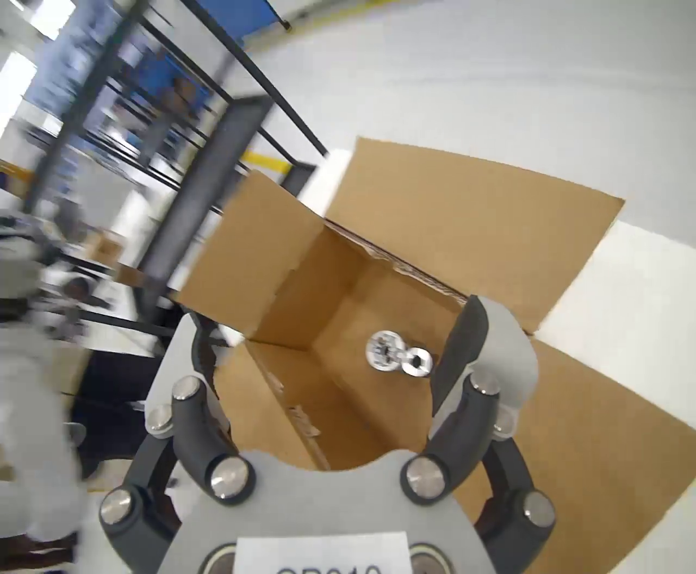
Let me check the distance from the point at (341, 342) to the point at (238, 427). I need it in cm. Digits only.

21.1

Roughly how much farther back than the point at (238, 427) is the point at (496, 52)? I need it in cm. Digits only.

92.0

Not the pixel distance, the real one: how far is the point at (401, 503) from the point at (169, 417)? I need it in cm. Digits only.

6.6

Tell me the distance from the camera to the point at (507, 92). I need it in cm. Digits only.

115.8

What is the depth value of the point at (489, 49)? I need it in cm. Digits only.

130.0

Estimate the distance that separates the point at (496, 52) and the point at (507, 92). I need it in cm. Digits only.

33.0

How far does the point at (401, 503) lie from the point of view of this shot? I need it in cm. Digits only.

5.3

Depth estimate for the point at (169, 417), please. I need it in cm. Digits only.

7.5

